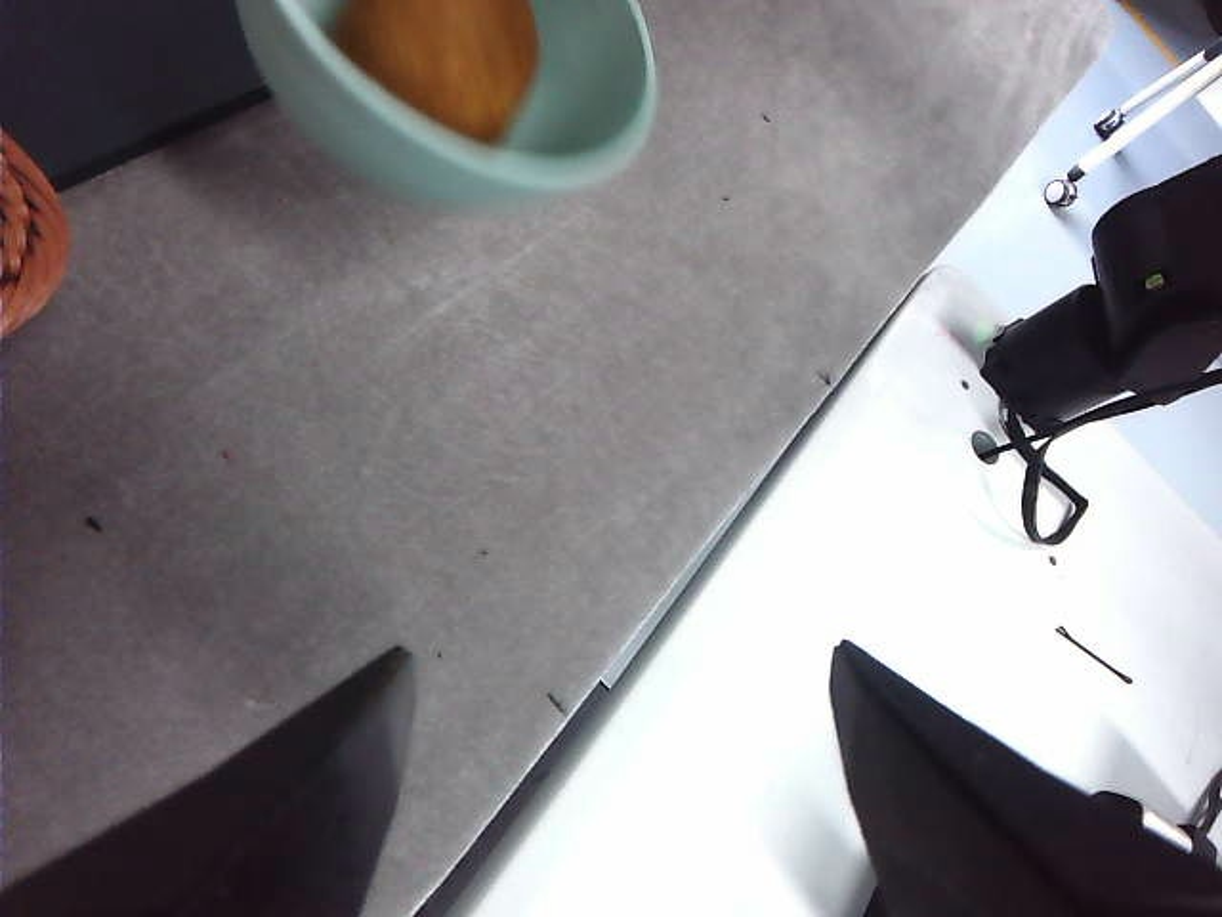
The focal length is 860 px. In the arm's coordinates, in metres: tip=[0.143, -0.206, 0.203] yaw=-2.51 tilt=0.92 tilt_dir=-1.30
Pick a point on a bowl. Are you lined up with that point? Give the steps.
Bowl: at (384, 144)
Spot straight below the gripper: (381, 803)
Error right in the image: about -0.039 m
Error up in the image: about 0.161 m
Image right, in the arm's axes = (cos(yaw), sin(yaw)) = (cos(-2.51), sin(-2.51)) = (-0.807, -0.590)
Image up, in the arm's axes = (-sin(yaw), cos(yaw)) = (0.590, -0.807)
Move = error right * image right + error up * image up = -0.039 * (-0.807, -0.590) + 0.161 * (0.590, -0.807) = (0.126, -0.107) m
Goal = tip + move = (0.143, -0.206) + (0.126, -0.107) = (0.269, -0.313) m
Length of the move = sqrt(0.126^2 + (-0.107)^2) = 0.165 m
Lined up (within 0.02 m)? 0.165 >= 0.02, so no
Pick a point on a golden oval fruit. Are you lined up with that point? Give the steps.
Golden oval fruit: at (442, 58)
Spot straight below the gripper: (381, 803)
Error right in the image: about -0.026 m (as if seen from straight overhead; perspective puts the point's pixel right of the landing spot)
Error up in the image: about 0.208 m
Image right, in the arm's axes = (cos(yaw), sin(yaw)) = (cos(-2.51), sin(-2.51)) = (-0.807, -0.590)
Image up, in the arm's axes = (-sin(yaw), cos(yaw)) = (0.590, -0.807)
Move = error right * image right + error up * image up = -0.026 * (-0.807, -0.590) + 0.208 * (0.590, -0.807) = (0.144, -0.153) m
Goal = tip + move = (0.143, -0.206) + (0.144, -0.153) = (0.287, -0.359) m
Length of the move = sqrt(0.144^2 + (-0.153)^2) = 0.210 m
Lined up (within 0.02 m)? 0.210 >= 0.02, so no
